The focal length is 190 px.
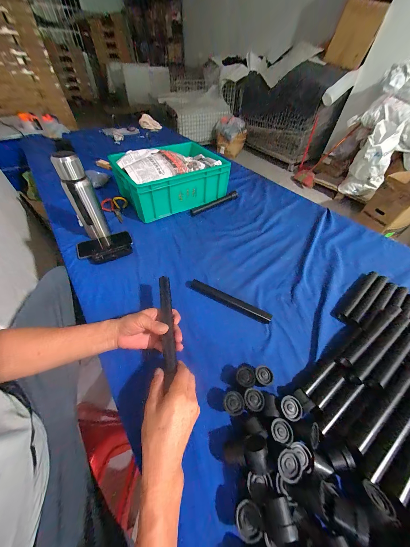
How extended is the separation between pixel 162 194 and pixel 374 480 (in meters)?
0.791

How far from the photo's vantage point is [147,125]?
1.319 m

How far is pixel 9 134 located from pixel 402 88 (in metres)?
3.087

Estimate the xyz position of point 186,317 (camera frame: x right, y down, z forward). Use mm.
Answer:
(-48, 114, 482)

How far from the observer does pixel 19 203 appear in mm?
1165

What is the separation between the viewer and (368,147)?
65.67 inches

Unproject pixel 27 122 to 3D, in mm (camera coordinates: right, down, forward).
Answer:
(-1133, -962, 1190)

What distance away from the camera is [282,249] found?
0.628 m

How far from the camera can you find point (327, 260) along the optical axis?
0.598 meters

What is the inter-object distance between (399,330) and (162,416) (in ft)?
1.732

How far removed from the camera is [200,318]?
479 mm

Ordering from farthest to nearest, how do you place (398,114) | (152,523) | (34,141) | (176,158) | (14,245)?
(398,114) → (34,141) → (14,245) → (176,158) → (152,523)

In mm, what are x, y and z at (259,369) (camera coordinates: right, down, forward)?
(106, 188, 365)

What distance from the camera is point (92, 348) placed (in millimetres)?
370

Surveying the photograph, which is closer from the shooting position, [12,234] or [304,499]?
[304,499]

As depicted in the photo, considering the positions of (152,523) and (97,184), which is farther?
(97,184)

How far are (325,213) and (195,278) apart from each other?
0.638m

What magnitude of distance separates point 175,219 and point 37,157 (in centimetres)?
117.8

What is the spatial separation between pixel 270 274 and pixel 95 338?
1.553ft

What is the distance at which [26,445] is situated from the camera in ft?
0.940

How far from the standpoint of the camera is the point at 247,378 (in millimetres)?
349

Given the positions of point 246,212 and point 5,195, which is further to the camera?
point 5,195

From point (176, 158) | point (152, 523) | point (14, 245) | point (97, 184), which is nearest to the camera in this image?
point (152, 523)
